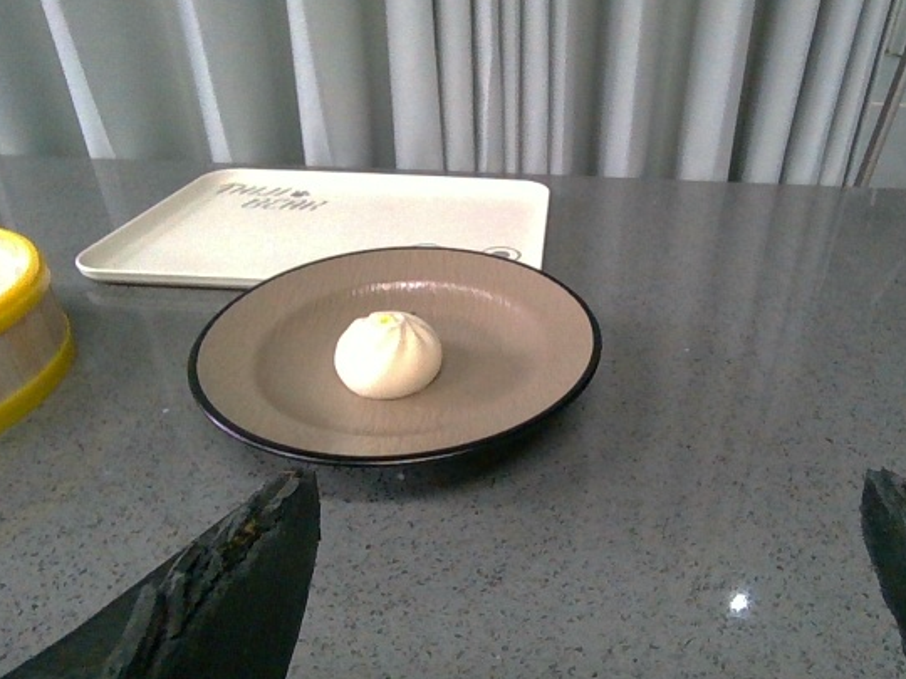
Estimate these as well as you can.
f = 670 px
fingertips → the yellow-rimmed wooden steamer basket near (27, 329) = 39.9 cm
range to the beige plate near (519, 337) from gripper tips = 30.1 cm
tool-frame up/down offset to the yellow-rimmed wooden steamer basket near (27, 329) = down by 11.4 cm
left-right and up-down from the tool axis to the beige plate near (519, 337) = left by 1.1 cm; down by 13.1 cm
